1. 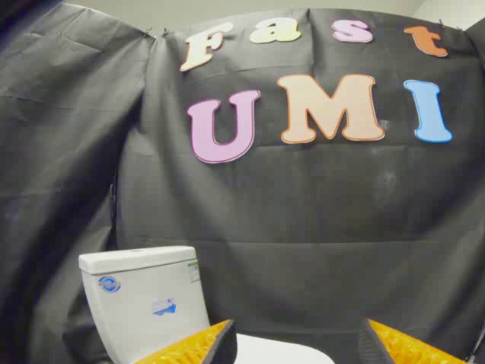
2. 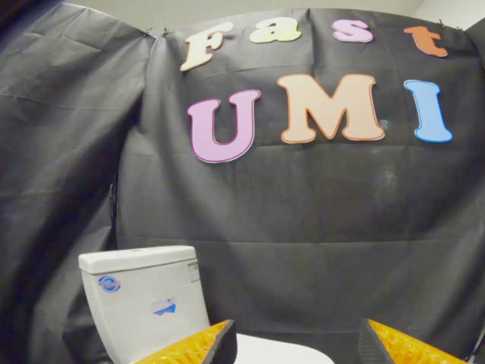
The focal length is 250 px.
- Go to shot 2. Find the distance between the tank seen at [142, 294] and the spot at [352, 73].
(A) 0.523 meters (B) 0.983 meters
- (B) 0.983 meters
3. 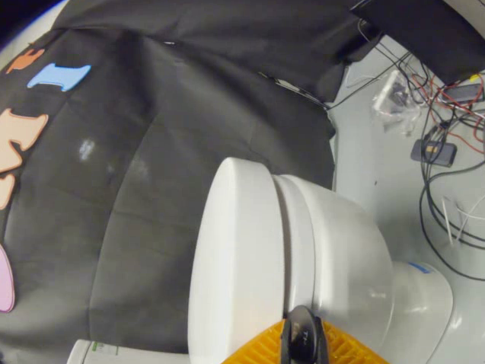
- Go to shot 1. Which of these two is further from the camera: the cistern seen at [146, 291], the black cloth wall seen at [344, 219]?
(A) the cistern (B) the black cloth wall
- (B) the black cloth wall
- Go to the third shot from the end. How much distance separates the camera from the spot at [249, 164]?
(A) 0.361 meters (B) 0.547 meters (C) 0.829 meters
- (C) 0.829 meters
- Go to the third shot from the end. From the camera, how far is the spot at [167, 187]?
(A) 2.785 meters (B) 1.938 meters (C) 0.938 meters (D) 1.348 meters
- (C) 0.938 meters
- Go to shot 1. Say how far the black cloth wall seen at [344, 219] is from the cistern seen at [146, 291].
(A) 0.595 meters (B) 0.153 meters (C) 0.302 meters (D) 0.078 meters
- (A) 0.595 meters
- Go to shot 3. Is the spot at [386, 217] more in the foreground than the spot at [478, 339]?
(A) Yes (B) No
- (B) No
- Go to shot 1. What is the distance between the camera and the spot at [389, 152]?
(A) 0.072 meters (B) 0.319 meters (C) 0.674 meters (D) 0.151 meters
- (C) 0.674 meters
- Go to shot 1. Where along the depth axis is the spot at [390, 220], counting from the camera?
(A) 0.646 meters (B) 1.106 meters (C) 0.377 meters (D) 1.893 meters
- (A) 0.646 meters
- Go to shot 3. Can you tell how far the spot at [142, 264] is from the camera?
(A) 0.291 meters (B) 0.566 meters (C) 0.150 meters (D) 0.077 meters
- (B) 0.566 meters
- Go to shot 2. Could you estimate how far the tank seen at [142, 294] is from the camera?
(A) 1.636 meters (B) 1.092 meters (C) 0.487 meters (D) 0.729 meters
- (C) 0.487 meters
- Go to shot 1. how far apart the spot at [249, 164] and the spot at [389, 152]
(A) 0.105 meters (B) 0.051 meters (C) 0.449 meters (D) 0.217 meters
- (C) 0.449 meters
